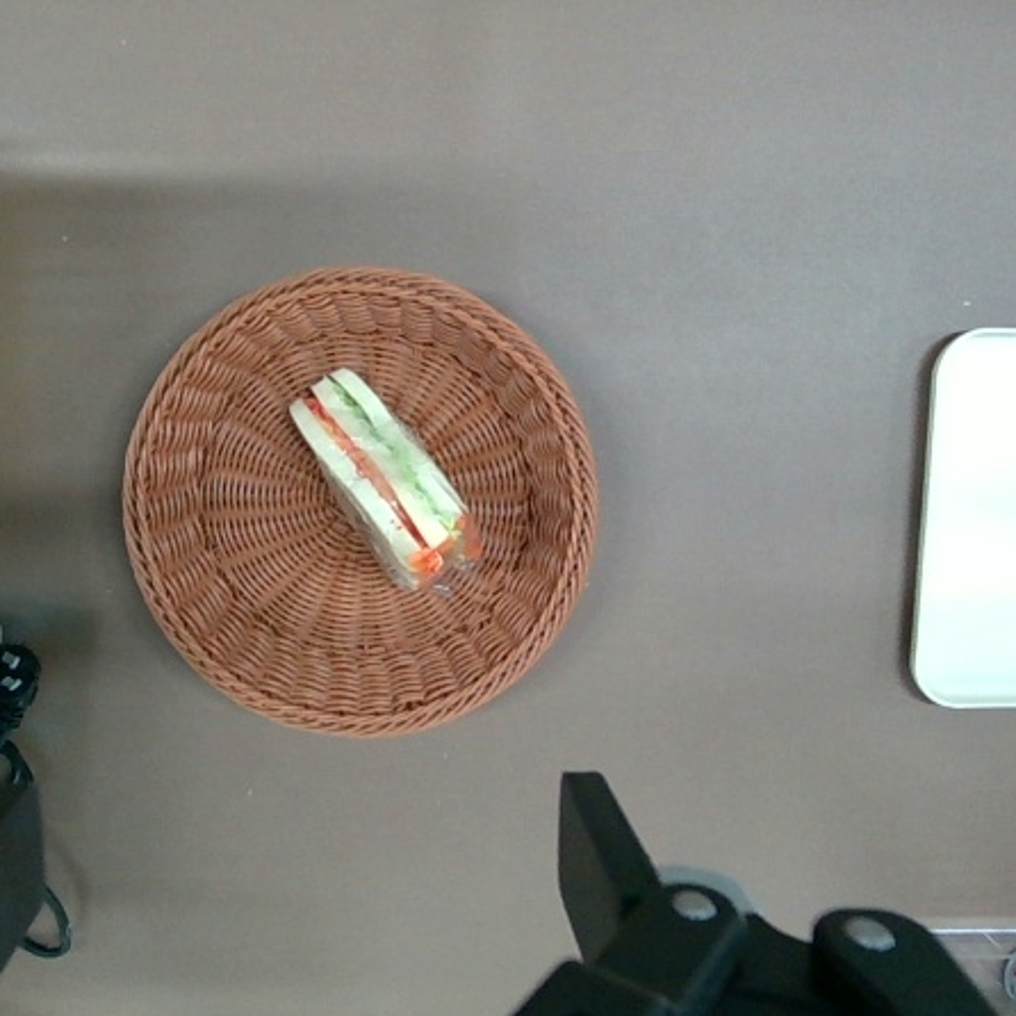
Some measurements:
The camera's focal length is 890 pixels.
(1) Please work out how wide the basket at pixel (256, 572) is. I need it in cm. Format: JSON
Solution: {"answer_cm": 29.1}
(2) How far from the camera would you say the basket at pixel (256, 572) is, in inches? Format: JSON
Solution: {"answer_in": 23.3}
